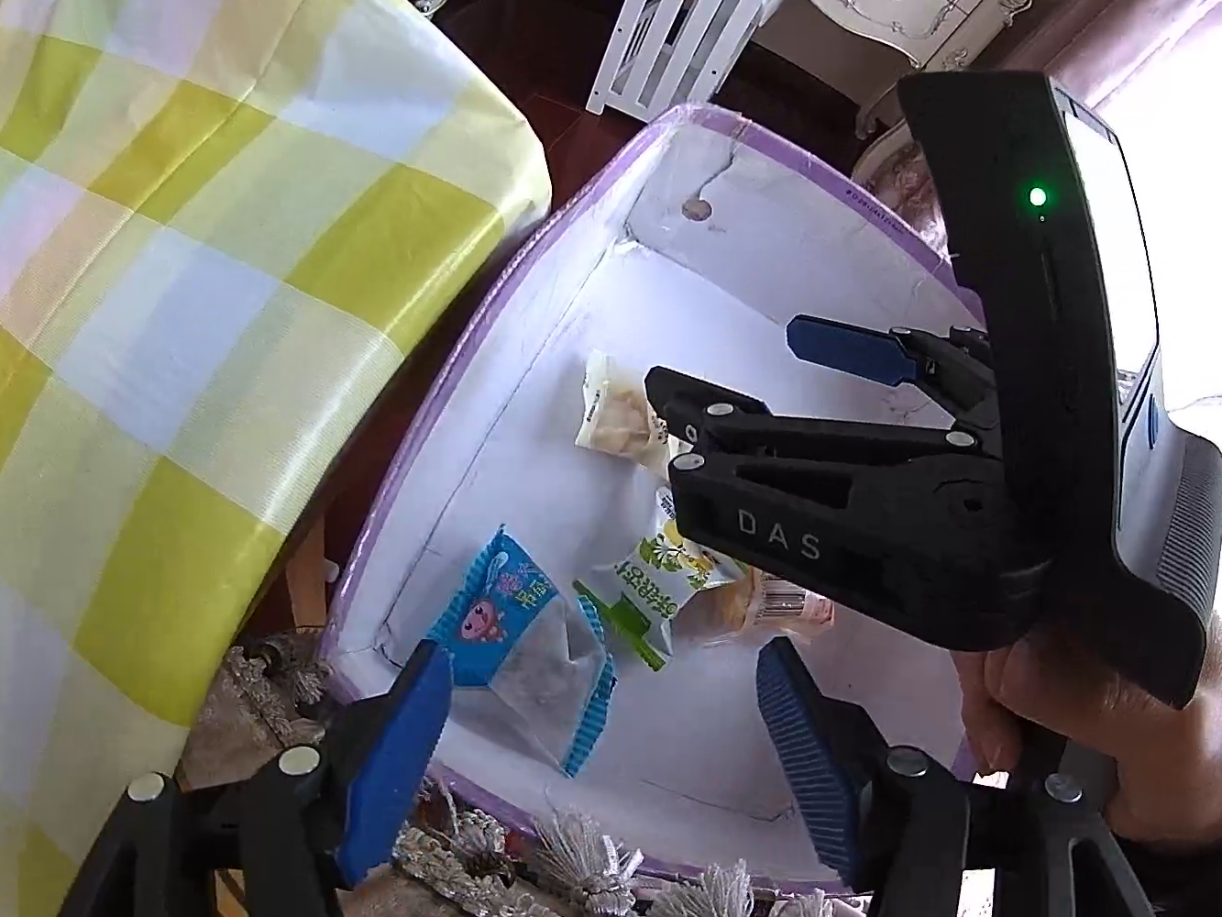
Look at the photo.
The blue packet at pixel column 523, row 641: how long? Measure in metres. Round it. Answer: 0.08 m
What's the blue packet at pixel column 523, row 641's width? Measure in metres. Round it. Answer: 0.05 m
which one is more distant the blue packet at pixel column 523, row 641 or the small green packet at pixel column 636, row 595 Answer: The small green packet
